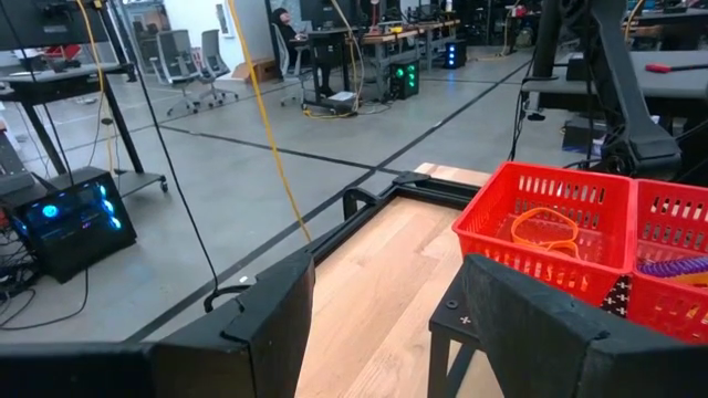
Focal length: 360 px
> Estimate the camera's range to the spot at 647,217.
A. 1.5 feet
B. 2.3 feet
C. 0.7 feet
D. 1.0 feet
D
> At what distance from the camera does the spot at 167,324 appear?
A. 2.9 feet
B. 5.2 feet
B
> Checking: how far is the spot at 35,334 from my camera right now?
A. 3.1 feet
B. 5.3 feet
B
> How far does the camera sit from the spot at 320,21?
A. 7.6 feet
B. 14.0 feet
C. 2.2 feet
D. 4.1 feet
B
